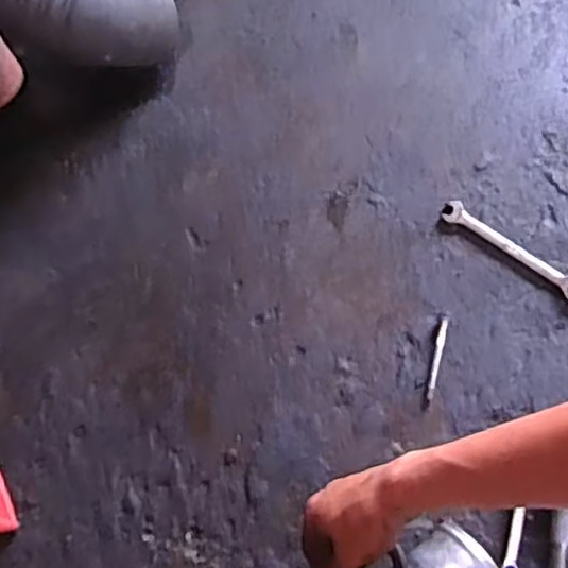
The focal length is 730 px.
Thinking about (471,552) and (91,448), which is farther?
(91,448)

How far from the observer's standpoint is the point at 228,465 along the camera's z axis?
2.361ft

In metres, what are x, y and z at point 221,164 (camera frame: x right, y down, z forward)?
(-0.064, -0.134, 0.819)

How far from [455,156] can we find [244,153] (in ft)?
0.768

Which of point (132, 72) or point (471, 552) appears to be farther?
point (132, 72)

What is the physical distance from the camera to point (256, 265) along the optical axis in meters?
0.779

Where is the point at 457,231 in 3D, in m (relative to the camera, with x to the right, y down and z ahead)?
(0.184, -0.055, 0.742)

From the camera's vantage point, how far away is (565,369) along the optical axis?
0.673m

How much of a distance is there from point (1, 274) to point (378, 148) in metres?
0.422

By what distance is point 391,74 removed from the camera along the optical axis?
2.698ft

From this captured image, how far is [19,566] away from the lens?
729 mm

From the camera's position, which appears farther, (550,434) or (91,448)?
(91,448)

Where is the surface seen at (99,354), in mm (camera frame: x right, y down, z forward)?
(-178, 68, 782)

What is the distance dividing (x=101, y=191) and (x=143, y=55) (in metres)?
0.157

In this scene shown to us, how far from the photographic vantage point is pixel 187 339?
76.9cm

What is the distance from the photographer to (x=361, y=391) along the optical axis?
713 millimetres

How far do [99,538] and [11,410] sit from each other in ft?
0.524

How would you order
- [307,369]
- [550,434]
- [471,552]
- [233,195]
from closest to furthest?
1. [550,434]
2. [471,552]
3. [307,369]
4. [233,195]

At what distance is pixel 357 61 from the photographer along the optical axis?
835mm

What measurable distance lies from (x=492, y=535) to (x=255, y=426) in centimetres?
24.4

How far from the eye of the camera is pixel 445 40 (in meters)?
0.821

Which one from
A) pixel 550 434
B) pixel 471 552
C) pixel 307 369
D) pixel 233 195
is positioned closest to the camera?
pixel 550 434

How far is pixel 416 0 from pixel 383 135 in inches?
7.38
